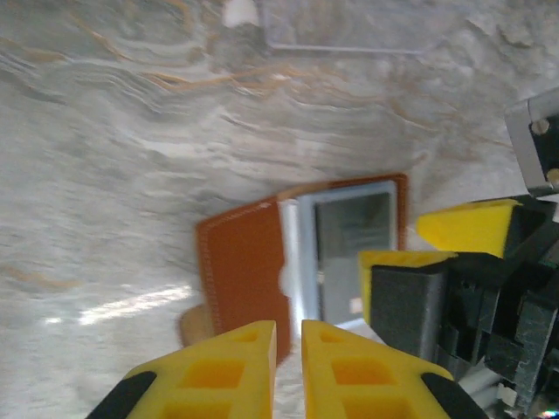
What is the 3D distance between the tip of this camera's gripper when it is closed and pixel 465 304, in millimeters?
87

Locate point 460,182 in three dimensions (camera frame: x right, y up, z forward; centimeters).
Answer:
(13.7, 2.2, 26.4)

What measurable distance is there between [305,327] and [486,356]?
10.3 centimetres

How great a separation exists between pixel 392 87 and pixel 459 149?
79 mm

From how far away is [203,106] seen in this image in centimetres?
17.8

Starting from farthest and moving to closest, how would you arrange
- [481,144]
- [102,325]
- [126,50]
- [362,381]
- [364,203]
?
[481,144], [364,203], [102,325], [126,50], [362,381]

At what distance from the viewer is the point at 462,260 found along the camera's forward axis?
0.146 meters

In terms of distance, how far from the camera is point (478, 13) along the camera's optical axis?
23.2 cm

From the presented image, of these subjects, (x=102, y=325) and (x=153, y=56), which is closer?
(x=153, y=56)

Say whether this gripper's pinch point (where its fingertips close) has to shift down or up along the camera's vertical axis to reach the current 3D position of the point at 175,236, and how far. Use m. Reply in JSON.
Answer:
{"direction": "up", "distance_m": 0.021}

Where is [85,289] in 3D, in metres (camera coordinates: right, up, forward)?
(-0.104, -0.041, 0.177)

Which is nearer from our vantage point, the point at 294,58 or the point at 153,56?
the point at 153,56

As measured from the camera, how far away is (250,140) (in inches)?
7.57

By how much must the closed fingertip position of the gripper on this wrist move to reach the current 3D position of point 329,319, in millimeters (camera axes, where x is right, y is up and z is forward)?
(29, -37, 132)

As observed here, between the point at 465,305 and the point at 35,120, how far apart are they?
203 mm

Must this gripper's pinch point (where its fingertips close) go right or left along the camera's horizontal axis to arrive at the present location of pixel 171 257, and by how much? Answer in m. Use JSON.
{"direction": "left", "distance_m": 0.064}

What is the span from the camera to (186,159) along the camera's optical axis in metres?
0.181

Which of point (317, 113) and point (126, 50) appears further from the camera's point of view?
point (317, 113)

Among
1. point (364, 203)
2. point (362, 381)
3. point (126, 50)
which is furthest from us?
point (364, 203)

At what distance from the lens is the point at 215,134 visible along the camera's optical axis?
18.4cm

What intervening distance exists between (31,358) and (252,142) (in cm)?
16.2

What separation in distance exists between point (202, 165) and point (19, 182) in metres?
0.083

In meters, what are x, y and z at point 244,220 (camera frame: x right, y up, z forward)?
(-0.023, -0.006, 0.199)

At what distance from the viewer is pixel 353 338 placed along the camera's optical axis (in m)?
0.077

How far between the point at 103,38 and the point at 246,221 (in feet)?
0.372

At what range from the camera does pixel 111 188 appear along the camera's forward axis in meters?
0.170

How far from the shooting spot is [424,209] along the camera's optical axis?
25.6 cm
